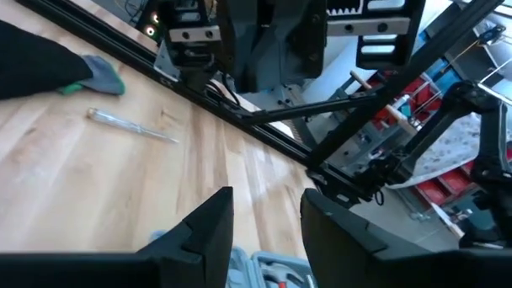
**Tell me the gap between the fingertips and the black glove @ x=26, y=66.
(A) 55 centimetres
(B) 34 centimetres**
(B) 34 centimetres

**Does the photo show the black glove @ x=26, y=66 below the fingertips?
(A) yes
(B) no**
(B) no

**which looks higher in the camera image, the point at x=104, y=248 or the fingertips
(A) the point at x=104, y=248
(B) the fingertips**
(B) the fingertips

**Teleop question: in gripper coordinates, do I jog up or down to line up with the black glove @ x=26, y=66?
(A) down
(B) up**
(B) up

